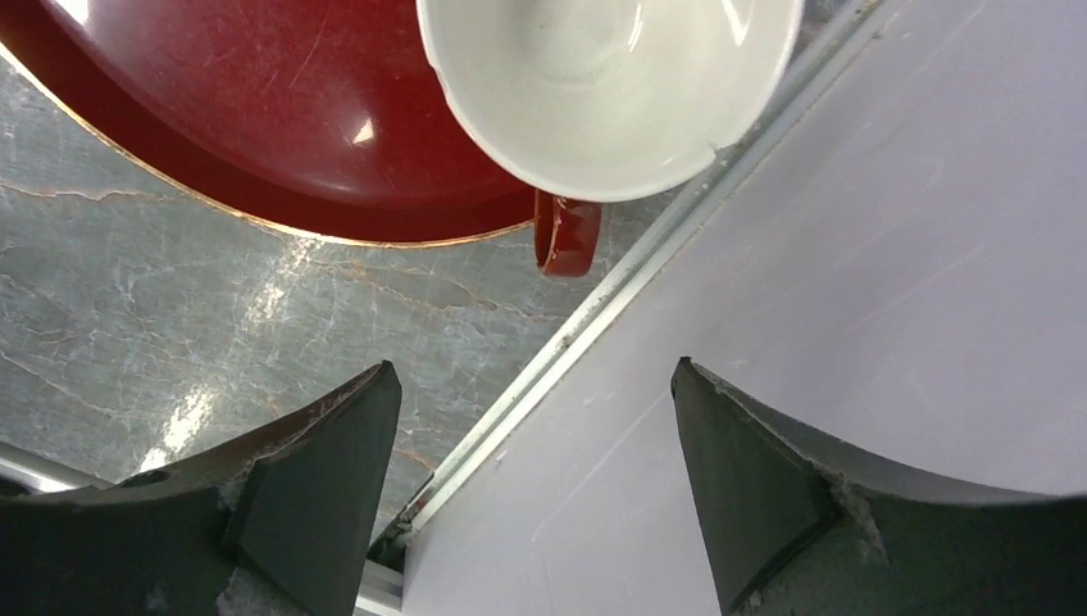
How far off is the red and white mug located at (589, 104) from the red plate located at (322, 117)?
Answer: roughly 11.1 centimeters
